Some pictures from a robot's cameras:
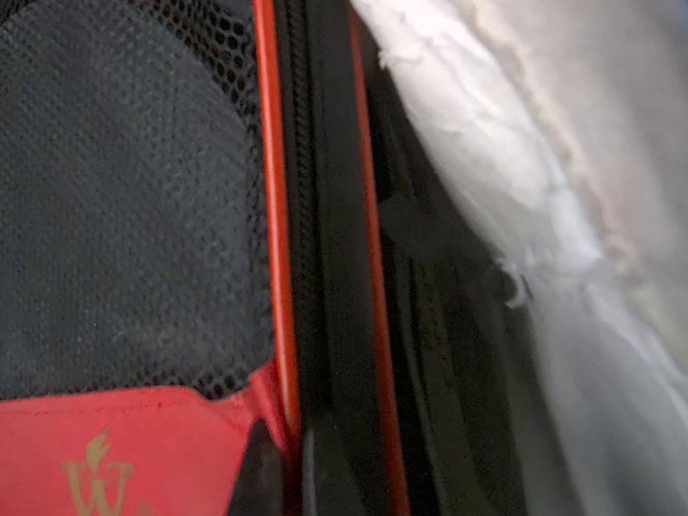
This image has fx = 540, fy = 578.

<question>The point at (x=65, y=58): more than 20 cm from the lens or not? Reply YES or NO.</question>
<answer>NO.</answer>
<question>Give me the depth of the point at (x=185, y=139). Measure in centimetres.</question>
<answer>Around 10.1 cm.</answer>
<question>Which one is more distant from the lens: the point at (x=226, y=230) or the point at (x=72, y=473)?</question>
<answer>The point at (x=72, y=473).</answer>
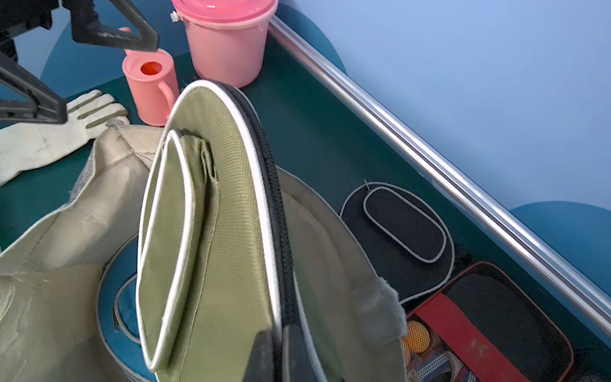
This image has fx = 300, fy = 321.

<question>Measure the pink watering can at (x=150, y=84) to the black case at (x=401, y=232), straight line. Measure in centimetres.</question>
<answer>Around 52.6 cm.</answer>
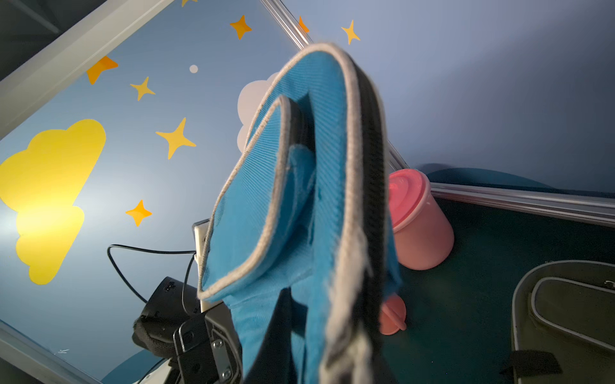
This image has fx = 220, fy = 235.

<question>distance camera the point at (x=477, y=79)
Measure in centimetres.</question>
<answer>Around 39.6 cm.</answer>
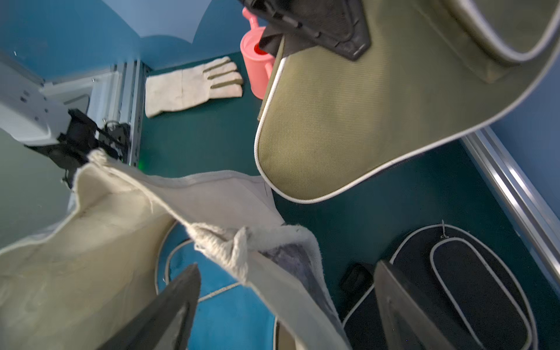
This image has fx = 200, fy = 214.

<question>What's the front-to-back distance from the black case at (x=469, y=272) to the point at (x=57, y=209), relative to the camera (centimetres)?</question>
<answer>Around 12.5 cm.</answer>
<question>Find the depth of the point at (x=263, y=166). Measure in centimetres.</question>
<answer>Around 17.3 cm.</answer>
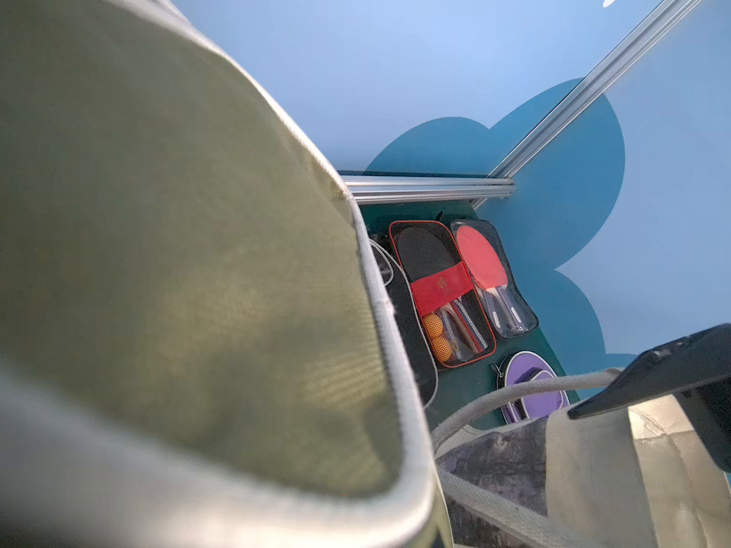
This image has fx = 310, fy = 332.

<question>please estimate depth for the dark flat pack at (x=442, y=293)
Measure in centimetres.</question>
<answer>Around 53.3 cm.</answer>
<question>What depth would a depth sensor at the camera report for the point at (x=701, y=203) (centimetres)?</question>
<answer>Around 51.0 cm.</answer>
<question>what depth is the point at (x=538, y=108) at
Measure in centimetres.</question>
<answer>Around 61.5 cm.</answer>
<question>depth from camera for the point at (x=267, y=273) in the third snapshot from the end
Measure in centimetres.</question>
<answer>Around 10.5 cm.</answer>
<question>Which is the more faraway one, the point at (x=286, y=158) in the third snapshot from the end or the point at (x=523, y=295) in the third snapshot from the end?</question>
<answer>The point at (x=523, y=295) in the third snapshot from the end.</answer>
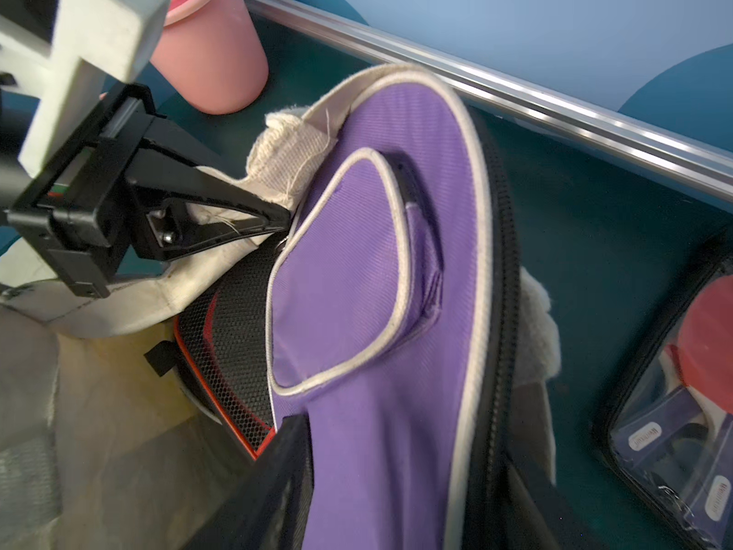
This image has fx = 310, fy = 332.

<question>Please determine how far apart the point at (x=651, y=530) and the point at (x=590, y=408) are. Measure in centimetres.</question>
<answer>Around 10.0 cm.</answer>
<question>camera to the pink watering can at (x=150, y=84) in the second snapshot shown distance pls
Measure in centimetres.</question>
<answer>Around 52.7 cm.</answer>
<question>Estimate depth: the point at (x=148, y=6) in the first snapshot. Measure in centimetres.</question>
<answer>Around 9.9 cm.</answer>
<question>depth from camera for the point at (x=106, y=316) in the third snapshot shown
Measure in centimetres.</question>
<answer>Around 61.3 cm.</answer>
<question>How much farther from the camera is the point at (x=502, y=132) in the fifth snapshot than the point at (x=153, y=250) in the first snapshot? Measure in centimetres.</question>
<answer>52.1 cm.</answer>
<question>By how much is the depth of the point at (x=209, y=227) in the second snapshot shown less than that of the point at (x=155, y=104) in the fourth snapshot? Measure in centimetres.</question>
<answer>39.5 cm.</answer>
